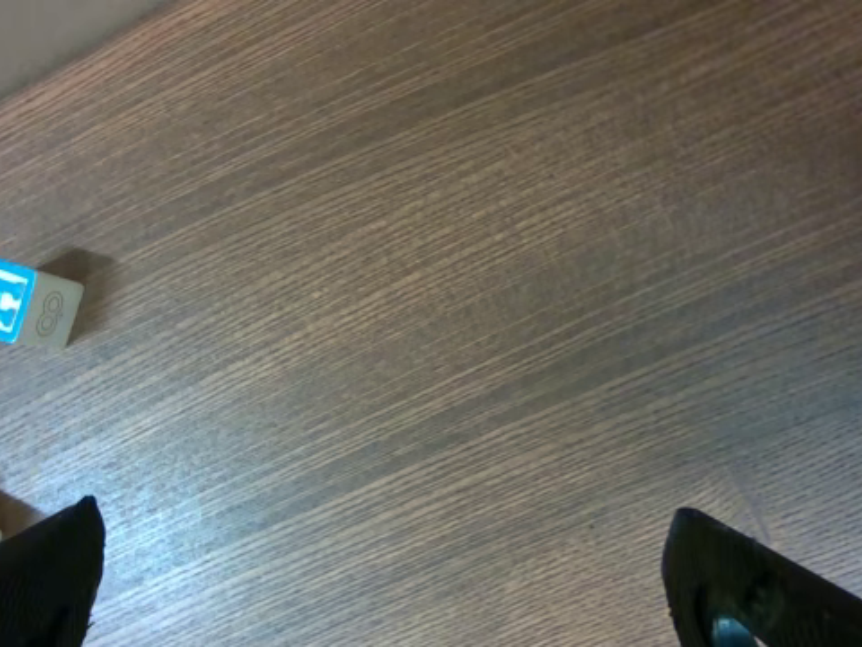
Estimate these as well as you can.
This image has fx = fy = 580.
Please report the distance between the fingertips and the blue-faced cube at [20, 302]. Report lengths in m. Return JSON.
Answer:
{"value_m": 0.200}
